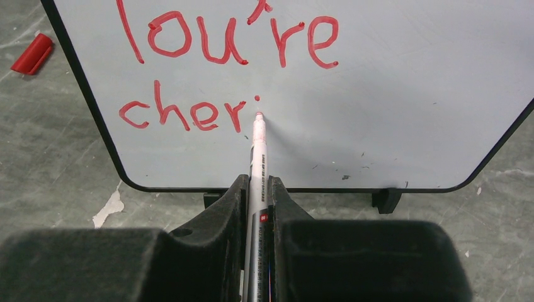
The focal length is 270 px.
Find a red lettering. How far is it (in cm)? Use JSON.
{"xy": [323, 19], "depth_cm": 14.4}
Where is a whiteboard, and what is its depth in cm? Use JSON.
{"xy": [391, 103], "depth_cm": 18.2}
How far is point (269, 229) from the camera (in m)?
0.115
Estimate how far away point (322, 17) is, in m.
0.143
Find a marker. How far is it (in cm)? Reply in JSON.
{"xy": [256, 259], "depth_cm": 10.4}
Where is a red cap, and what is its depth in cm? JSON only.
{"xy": [30, 61], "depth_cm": 24.6}
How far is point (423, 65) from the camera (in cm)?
16.5
